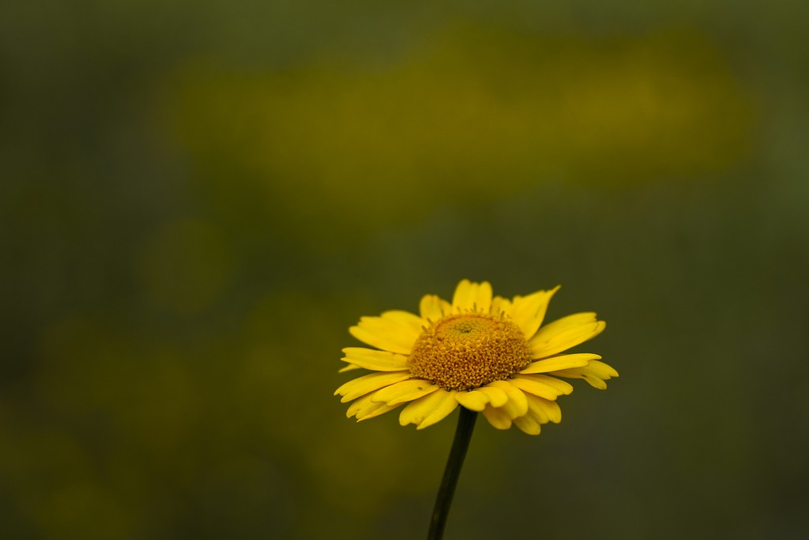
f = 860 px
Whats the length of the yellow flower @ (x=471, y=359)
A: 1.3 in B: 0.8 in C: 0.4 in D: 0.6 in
A
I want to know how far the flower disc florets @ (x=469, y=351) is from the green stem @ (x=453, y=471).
0.6 in.
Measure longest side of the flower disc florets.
0.6 in.
